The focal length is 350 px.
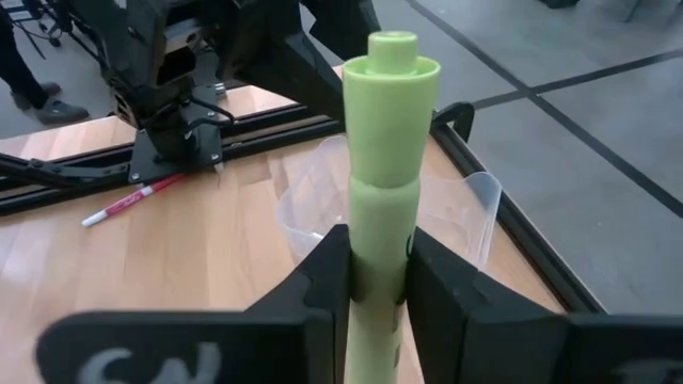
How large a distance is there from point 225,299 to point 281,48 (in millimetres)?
285

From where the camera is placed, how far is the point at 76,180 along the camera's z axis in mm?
466

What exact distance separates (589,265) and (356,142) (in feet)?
5.026

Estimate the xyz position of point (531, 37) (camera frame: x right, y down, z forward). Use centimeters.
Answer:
(138.1, -108.5, 244.5)

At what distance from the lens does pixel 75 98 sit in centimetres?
221.5

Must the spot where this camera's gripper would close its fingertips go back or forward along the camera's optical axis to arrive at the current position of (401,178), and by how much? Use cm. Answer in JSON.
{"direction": "back", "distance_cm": 3.4}

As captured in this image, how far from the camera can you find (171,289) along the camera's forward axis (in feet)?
1.237

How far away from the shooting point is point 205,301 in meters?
0.365

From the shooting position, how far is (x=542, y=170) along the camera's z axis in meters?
1.584

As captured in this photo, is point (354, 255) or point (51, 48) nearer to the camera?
point (354, 255)

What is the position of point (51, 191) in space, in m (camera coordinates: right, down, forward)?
(-0.401, 0.005, 0.470)

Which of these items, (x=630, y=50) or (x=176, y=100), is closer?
(x=176, y=100)

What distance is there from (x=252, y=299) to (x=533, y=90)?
218.4 centimetres

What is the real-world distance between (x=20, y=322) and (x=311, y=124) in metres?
0.421

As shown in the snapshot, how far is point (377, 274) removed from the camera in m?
0.086

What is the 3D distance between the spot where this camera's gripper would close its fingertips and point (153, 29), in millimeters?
121

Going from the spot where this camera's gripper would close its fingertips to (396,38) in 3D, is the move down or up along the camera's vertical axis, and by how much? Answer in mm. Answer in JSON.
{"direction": "up", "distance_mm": 47}

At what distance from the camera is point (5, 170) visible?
16.67 inches

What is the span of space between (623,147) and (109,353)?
7.072 feet

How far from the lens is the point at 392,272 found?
0.086m

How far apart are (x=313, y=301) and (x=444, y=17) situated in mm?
3167

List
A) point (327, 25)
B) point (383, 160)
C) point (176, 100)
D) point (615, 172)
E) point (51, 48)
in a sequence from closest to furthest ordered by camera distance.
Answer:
1. point (383, 160)
2. point (327, 25)
3. point (176, 100)
4. point (615, 172)
5. point (51, 48)

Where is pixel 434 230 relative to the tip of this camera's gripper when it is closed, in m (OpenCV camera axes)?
(0.101, 0.032, 0.296)

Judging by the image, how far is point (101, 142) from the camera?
0.563 meters

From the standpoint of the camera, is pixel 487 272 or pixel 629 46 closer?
pixel 487 272

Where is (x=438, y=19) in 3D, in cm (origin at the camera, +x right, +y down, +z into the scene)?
(78.6, -136.0, 274.3)

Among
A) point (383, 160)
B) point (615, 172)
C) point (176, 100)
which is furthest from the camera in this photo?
point (615, 172)
